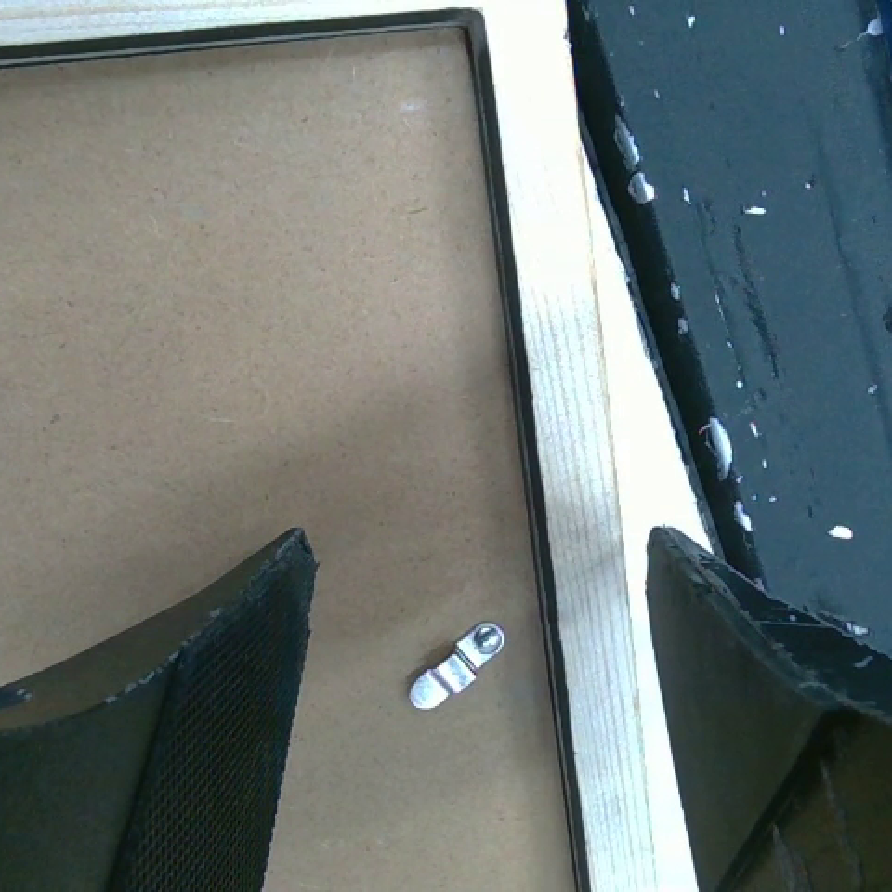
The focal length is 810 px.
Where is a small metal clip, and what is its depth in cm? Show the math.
Position in the image: (446, 679)
Endpoints: (414, 707), (500, 630)
Size in pixels = sqrt((500 - 414)^2 + (707 - 630)^2) = 115 px
True size: about 2.5 cm
Depth = focal length * true size / size in pixels = 810 * 2.5 / 115 = 17.6 cm
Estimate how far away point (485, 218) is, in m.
0.157
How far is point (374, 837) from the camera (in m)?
0.179
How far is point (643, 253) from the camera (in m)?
0.168
